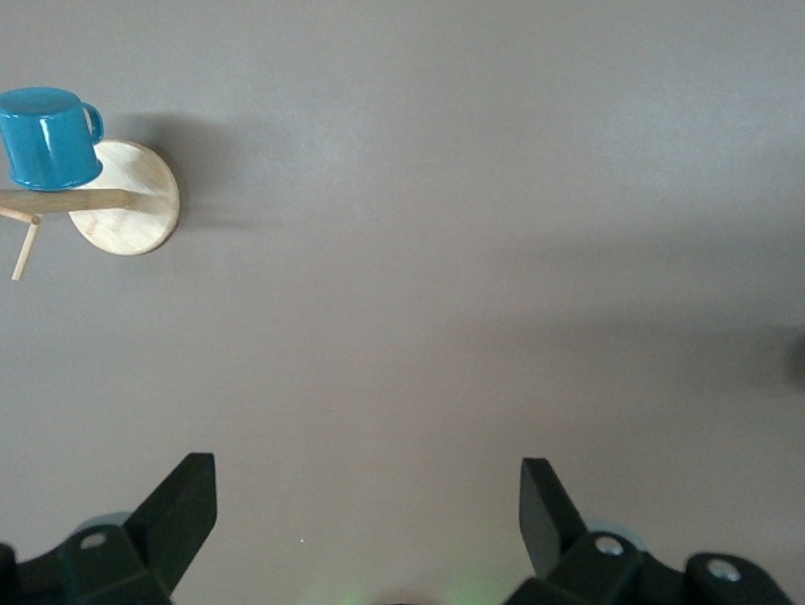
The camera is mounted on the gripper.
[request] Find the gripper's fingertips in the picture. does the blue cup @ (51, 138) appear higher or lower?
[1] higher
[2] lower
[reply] 1
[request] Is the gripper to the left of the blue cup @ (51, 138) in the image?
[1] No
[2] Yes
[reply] 1
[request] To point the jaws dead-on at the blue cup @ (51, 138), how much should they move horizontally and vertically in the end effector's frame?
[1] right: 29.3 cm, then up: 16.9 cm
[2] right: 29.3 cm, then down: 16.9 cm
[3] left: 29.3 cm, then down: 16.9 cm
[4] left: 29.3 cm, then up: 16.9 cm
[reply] 4
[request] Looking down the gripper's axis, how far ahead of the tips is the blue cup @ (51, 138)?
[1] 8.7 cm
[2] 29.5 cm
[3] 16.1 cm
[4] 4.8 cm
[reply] 2
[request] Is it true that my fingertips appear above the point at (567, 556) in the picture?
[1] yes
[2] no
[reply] 1
